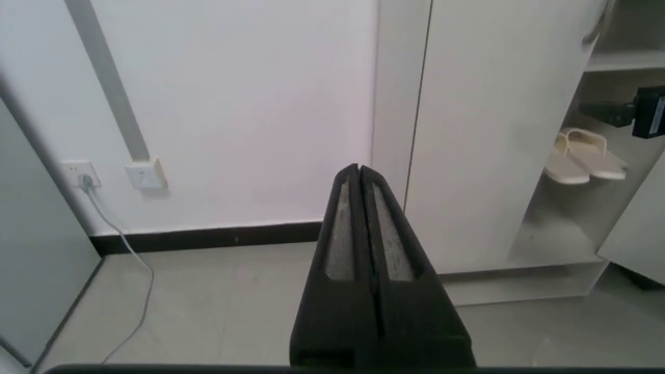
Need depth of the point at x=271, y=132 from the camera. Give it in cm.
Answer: 66.8
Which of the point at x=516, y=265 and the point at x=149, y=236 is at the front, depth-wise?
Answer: point at x=516, y=265
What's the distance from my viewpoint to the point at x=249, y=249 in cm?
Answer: 81.2
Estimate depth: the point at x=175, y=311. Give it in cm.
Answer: 68.9
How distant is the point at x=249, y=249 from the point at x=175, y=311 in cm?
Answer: 20.4
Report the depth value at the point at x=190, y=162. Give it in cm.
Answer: 68.8
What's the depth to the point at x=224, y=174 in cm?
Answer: 71.0
